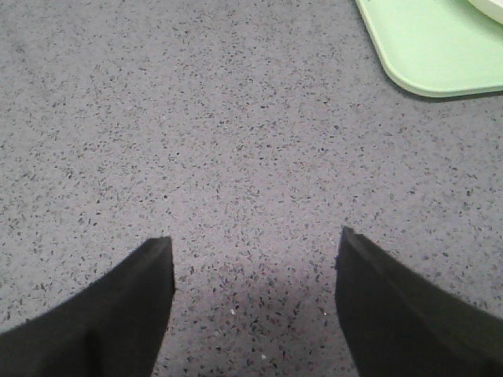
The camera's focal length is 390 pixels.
**The light-green tray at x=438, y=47 closer than 13cm to the fingertips?**
No.

